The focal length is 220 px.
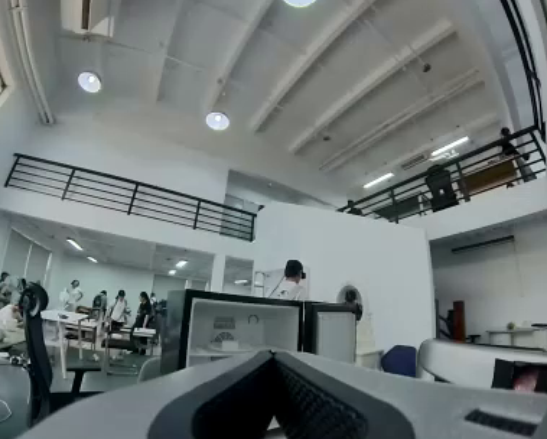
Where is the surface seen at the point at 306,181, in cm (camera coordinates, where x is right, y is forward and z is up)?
(97.3, 640.0, 114.1)

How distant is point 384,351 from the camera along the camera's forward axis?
6.381ft

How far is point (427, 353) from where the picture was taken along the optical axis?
0.365ft

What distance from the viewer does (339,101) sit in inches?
188.58

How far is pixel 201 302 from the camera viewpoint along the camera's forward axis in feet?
1.84

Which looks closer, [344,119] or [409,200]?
[409,200]

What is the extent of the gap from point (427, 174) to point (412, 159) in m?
2.52

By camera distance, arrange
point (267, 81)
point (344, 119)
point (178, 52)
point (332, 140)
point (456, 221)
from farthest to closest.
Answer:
point (332, 140), point (344, 119), point (267, 81), point (178, 52), point (456, 221)

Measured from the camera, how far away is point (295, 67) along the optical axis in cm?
413.0

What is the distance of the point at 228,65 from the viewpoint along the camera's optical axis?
154.39 inches

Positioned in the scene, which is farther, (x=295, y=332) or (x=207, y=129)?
(x=207, y=129)

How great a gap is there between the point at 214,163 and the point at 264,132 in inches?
68.42

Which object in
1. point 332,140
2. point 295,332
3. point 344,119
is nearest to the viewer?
point 295,332

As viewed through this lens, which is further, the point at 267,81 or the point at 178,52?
the point at 267,81

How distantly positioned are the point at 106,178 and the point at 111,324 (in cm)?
287.3

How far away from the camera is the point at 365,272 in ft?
8.20

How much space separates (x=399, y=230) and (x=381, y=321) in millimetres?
1065

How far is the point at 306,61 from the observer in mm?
3906

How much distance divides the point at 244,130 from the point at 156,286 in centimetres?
460.5

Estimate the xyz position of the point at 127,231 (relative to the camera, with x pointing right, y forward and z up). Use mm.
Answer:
(-2808, 3760, -179)

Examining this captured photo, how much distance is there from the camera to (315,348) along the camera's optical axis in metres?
0.64

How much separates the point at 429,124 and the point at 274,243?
5082 mm

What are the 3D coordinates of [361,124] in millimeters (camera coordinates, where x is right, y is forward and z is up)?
(2262, 5315, 2501)
